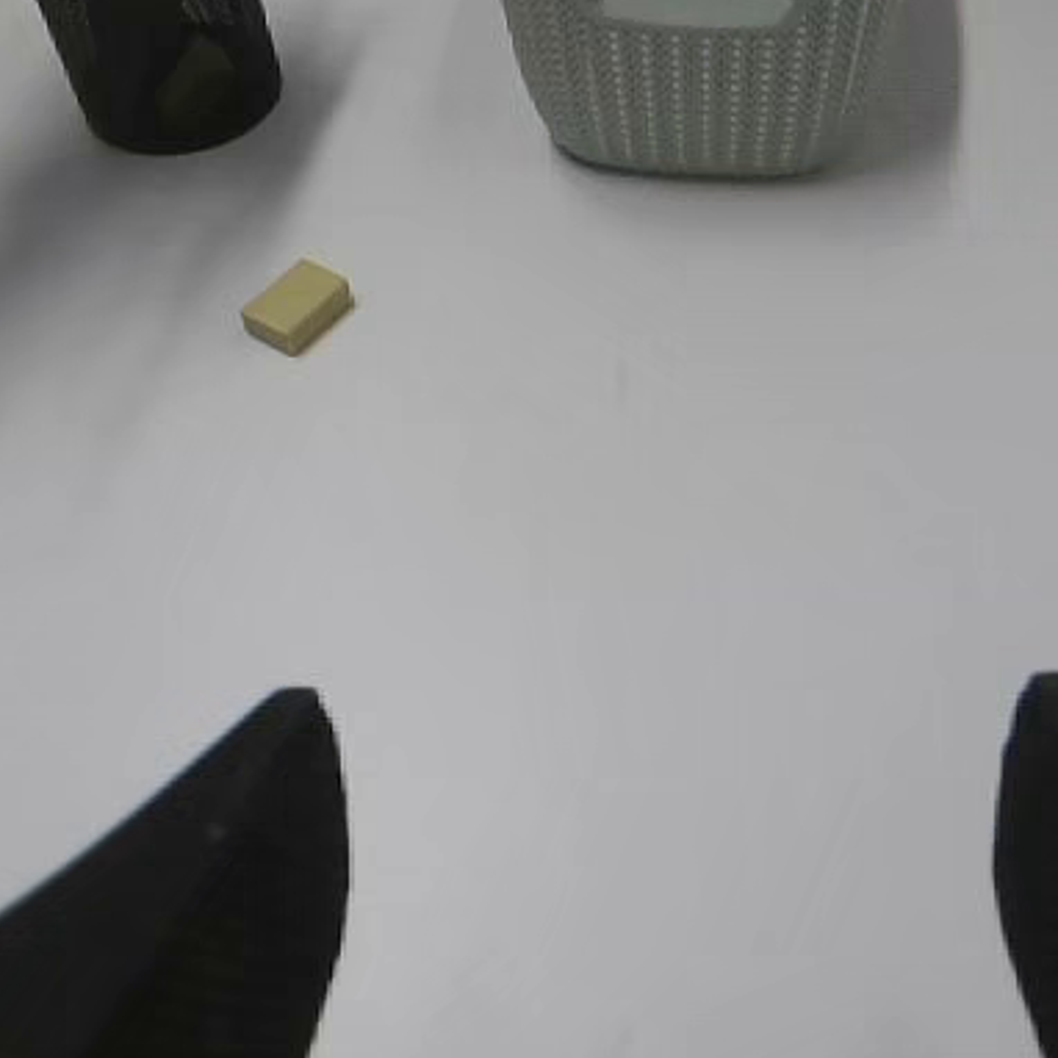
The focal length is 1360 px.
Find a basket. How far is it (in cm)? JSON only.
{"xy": [702, 45], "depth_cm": 46.2}
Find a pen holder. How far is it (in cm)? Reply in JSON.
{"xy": [148, 31], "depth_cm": 49.7}
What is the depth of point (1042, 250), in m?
0.493
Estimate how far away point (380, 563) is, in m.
0.412
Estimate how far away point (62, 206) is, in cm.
51.2
